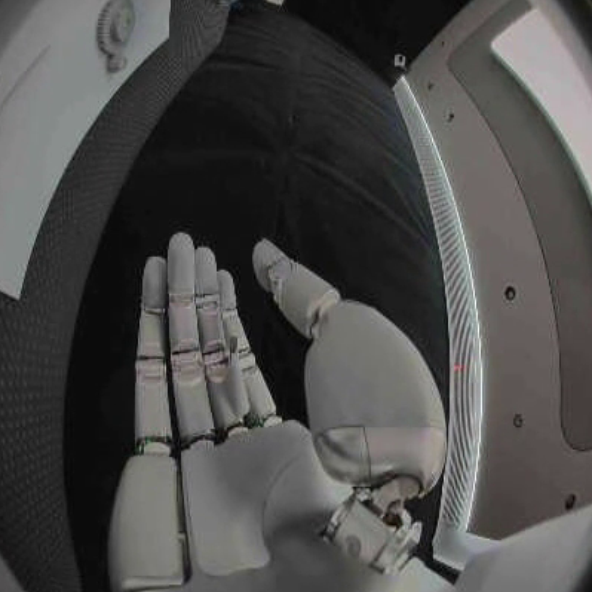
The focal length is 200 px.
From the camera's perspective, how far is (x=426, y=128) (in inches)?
79.51

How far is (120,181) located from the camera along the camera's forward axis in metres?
0.232

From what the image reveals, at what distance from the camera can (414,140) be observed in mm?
2194

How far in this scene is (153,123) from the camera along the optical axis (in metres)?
0.279
